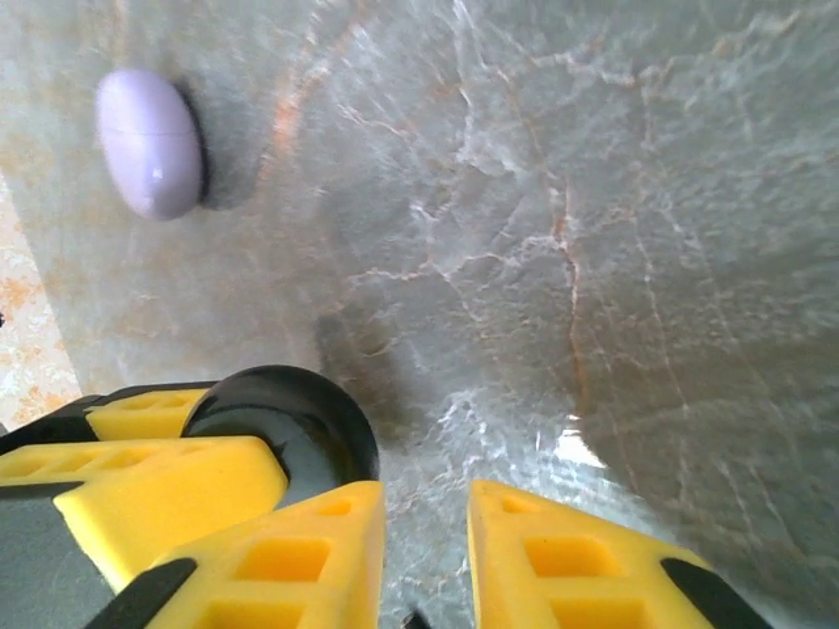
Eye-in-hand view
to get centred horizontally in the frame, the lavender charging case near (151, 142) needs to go right.
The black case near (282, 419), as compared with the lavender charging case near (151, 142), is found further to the right in the image.
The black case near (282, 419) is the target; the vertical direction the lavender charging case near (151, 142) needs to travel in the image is down.
